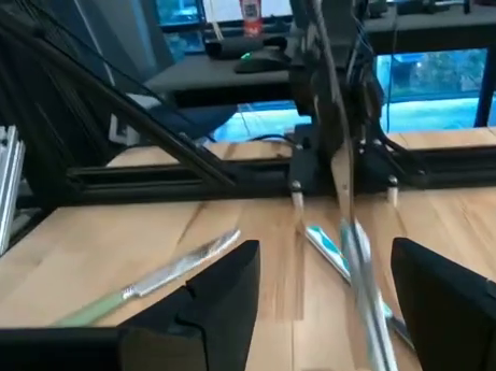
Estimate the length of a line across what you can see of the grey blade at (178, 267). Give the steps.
True span ≈ 10.9 cm
Endpoints: (133, 292), (239, 234)
Span in pixels = √((239 − 133)² + (292 − 234)²) = 121 px
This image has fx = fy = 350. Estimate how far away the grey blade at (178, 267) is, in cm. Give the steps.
Distance = focal length × true span ÷ span in pixels = 350 × 10.9 ÷ 121 = 31.5 cm
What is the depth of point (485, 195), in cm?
38.4
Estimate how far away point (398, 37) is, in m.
0.660
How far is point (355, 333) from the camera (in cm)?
24.5
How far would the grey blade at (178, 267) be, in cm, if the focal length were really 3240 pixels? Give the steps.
Distance = focal length × true span ÷ span in pixels = 3240 × 10.9 ÷ 121 = 291.9 cm
